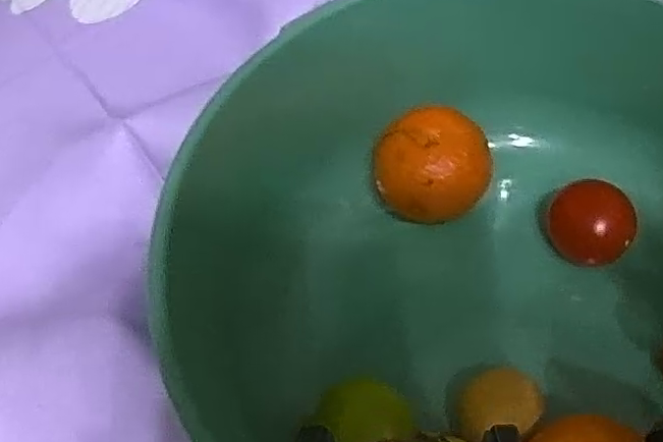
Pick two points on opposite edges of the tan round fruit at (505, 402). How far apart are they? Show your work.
Physical span ≈ 2.5 cm
Edge pixels: (457, 412), (541, 395)
Span in pixels = sqrt((541 - 457)^2 + (412 - 395)^2) = 86 px
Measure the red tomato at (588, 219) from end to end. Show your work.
Physical span ≈ 3.1 cm
Edge pixels: (564, 187), (617, 258)
Span in pixels = sqrt((617 - 564)^2 + (258 - 187)^2) = 89 px
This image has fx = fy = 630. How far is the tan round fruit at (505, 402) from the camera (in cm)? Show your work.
Depth = focal length * physical span / span in pixels = 630 * 2.5 / 86 = 18.3 cm
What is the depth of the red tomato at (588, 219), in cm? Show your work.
Depth = focal length * physical span / span in pixels = 630 * 3.1 / 89 = 21.9 cm
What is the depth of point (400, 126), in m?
0.217
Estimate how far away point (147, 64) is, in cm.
27.7
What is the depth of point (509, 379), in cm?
18.2
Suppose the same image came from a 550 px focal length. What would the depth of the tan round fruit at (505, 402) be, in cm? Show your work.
Depth = focal length * physical span / span in pixels = 550 * 2.5 / 86 = 16.0 cm
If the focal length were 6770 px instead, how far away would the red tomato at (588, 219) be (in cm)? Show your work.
Depth = focal length * physical span / span in pixels = 6770 * 3.1 / 89 = 235.8 cm
